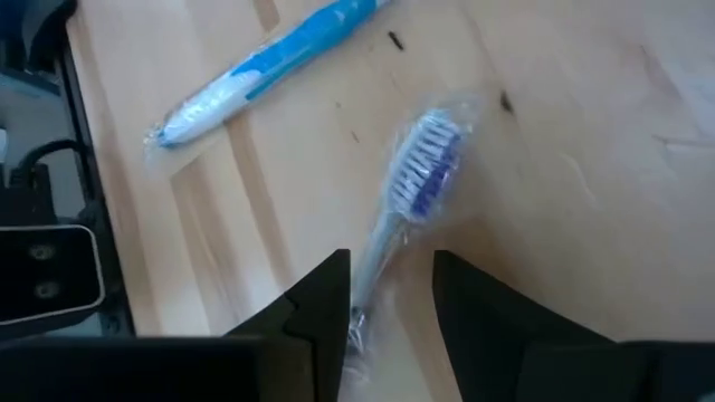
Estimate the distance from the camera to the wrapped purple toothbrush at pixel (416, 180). Approximately 0.11 meters.
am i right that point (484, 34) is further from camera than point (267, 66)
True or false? False.
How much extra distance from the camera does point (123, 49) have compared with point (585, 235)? Approximately 0.10 meters.
